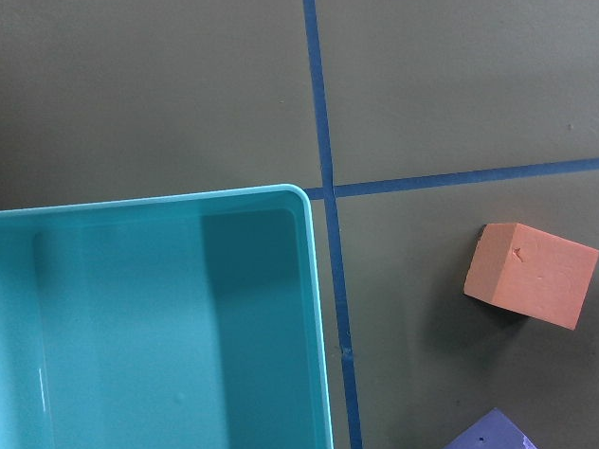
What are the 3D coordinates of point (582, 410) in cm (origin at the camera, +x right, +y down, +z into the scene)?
(23.9, 15.8, 36.9)

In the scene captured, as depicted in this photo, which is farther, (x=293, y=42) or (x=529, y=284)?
(x=293, y=42)

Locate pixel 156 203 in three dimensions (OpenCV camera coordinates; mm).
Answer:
(-89, -13, 274)

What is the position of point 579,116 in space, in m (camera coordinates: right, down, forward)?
(0.235, -0.091, 0.368)

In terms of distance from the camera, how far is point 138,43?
367 mm

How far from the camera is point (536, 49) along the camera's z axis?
36.8cm

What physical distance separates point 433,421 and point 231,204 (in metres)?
0.247

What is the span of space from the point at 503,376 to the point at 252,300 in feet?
0.723

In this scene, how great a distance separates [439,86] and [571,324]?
0.209m

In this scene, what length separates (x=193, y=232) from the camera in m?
0.366

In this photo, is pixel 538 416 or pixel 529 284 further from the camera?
pixel 538 416

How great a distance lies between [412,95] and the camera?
368mm

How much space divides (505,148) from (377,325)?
18.3 centimetres

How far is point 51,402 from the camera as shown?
364 mm

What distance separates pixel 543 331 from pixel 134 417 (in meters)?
0.350

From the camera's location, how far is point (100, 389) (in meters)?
0.365

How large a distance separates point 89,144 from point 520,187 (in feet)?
1.185

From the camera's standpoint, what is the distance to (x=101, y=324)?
36.5cm

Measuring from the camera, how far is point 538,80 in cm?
36.8

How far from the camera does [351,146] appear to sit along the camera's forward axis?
368 mm

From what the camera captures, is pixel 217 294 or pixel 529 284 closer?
pixel 529 284
